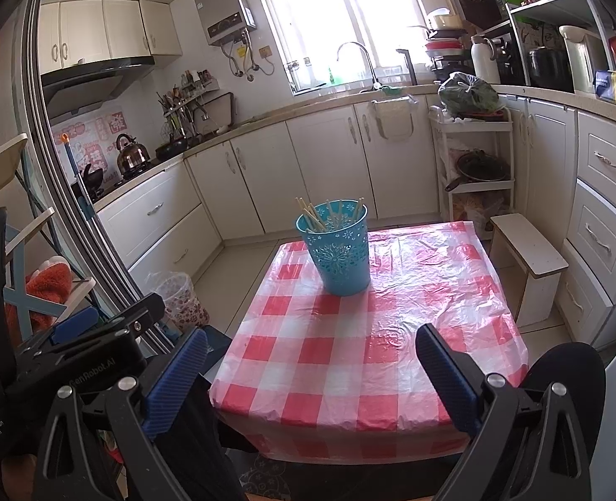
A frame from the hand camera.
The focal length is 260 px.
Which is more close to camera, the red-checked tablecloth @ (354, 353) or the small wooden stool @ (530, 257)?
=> The red-checked tablecloth
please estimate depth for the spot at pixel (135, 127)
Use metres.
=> Approximately 1.59 meters
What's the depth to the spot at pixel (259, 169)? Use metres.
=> Approximately 1.46 meters
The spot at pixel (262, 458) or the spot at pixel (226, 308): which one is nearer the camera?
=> The spot at pixel (262, 458)
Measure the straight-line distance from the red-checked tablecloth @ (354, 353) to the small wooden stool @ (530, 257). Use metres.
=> Approximately 0.70 meters
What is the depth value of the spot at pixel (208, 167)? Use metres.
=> Approximately 1.52 meters
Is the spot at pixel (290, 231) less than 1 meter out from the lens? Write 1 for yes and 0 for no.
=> 0
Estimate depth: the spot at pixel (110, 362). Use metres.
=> Approximately 0.09 meters
